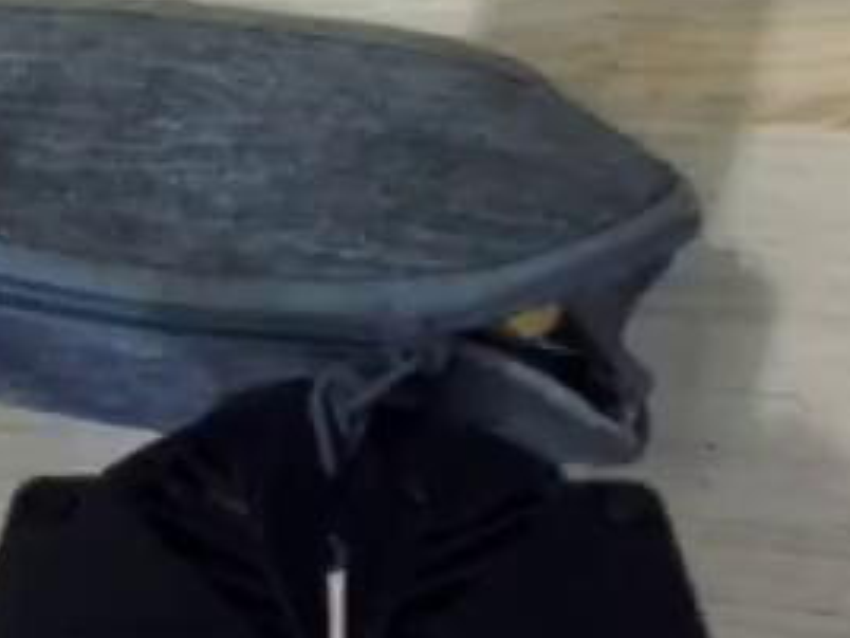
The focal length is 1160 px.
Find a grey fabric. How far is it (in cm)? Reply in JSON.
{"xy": [77, 207], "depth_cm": 19.7}
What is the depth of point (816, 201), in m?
0.257
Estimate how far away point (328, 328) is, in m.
0.206
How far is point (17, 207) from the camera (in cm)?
19.5
